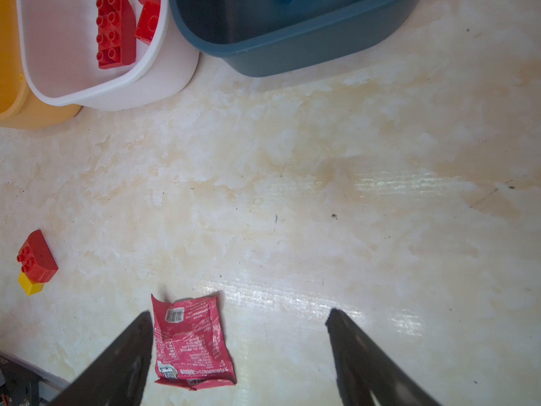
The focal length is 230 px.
The left/right gap between the gripper fingers and the white bin at 58,28 measures 18 cm left.
Getting the TCP in line with the crinkled pink snack packet takes 4 cm left and 13 cm down.
Only counting the approach direction, the white bin at 58,28 is forward of the fingertip plane by 22 cm.
The lateral move that lines the hand up with the dark blue-grey bin at 272,37 is 2 cm right.
Viewed through the wrist-mounted camera, the dark blue-grey bin at 272,37 is displaced vertically from the gripper's boresight by 10 cm up.
Ignoring sideways offset, the crinkled pink snack packet is ahead of the fingertips along the gripper's axis by 6 cm.
